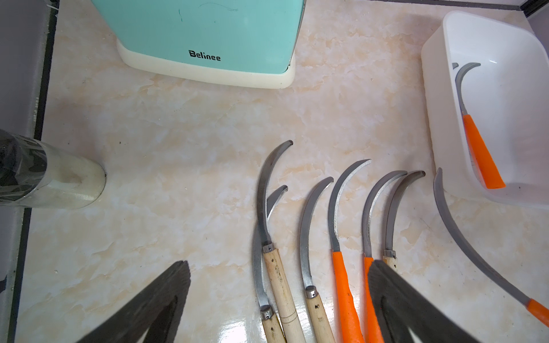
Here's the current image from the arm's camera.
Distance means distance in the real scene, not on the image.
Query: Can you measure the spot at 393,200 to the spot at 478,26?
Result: 40.0 centimetres.
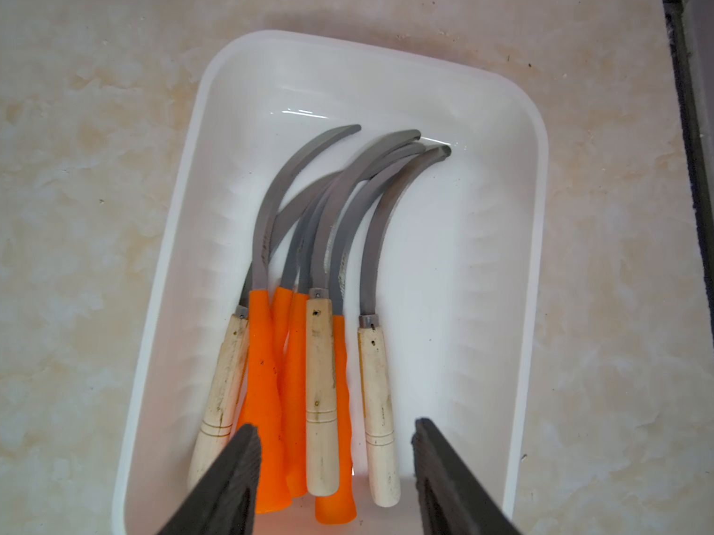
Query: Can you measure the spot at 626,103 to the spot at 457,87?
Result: 20.6 centimetres.
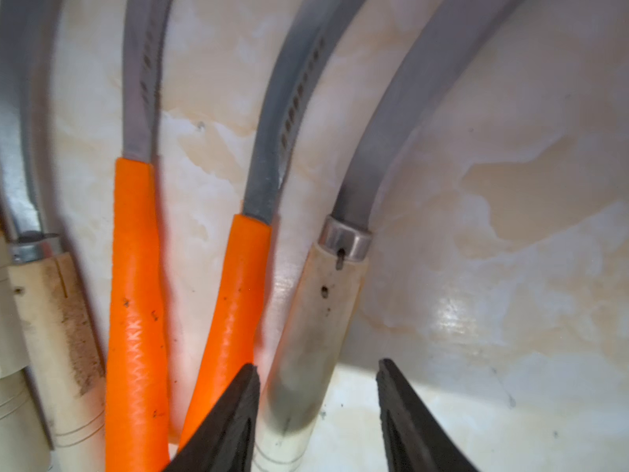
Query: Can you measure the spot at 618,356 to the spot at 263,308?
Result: 12.7 centimetres.
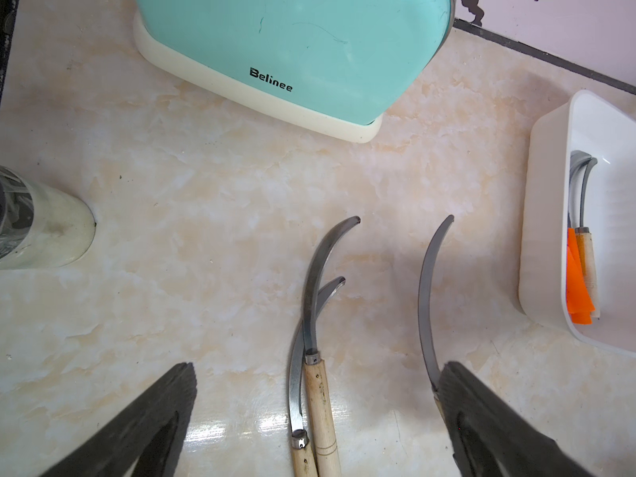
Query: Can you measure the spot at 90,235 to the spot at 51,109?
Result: 12.0 centimetres.
